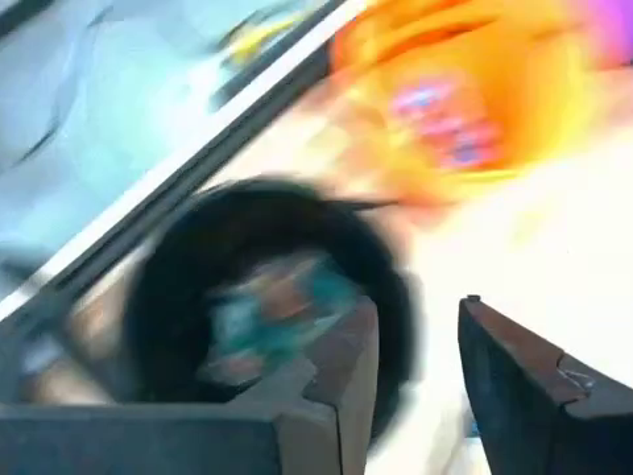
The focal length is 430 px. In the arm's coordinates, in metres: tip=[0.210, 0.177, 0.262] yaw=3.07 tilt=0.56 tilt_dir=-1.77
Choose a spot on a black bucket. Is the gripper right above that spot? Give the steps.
Black bucket: at (259, 219)
Spot straight below the gripper: (370, 326)
Error right in the picture ≈ -0.082 m
Error up in the picture ≈ 0.073 m
Picture right, in the arm's axes = (cos(yaw), sin(yaw)) = (cos(3.07), sin(3.07)) = (-0.997, 0.072)
Picture up, in the arm's axes = (-sin(yaw), cos(yaw)) = (-0.072, -0.997)
Move = error right × picture right + error up × picture up = -0.082 × (-0.997, 0.072) + 0.073 × (-0.072, -0.997) = (0.076, -0.079) m
New position = tip + move = (0.210, 0.177) + (0.076, -0.079) = (0.286, 0.098) m
Length of the move = √(0.076² + (-0.079)²) = 0.110 m
Lined up (within 0.02 m)? 0.110 ≥ 0.02, so no
